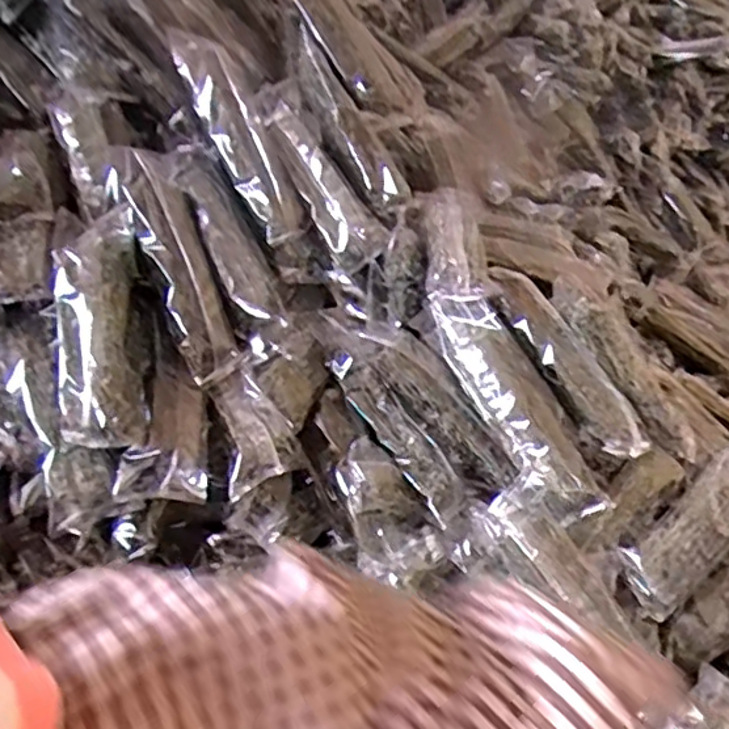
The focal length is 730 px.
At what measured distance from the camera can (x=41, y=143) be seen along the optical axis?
802 mm

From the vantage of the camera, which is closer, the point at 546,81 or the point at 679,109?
the point at 546,81

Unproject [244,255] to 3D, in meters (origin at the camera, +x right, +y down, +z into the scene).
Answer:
(-0.147, -0.134, 0.898)

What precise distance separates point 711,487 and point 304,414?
20.37 inches

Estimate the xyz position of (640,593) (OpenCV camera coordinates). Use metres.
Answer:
(0.307, 0.254, 0.815)

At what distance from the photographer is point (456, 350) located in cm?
90.6

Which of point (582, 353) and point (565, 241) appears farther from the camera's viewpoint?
point (565, 241)

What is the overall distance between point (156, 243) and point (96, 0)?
1.021 ft

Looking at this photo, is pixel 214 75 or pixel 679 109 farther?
pixel 679 109

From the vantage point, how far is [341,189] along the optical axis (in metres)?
0.93

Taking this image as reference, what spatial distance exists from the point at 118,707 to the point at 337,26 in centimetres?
109.2

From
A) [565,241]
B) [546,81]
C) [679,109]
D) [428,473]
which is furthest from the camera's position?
[679,109]

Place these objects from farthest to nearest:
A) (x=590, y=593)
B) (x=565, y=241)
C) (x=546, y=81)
1. (x=546, y=81)
2. (x=565, y=241)
3. (x=590, y=593)

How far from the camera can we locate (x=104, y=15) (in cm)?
89.6

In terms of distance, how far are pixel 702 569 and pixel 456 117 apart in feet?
2.91

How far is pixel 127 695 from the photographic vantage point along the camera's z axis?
18.2 centimetres

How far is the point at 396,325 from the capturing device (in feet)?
3.15

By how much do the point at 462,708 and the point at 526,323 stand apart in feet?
2.47

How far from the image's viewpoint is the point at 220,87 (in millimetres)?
910

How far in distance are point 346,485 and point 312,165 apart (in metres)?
0.41

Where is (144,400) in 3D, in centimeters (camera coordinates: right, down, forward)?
(-23.9, 3.9, 79.9)

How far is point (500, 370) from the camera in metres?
0.87

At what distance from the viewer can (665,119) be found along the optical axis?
1.97m
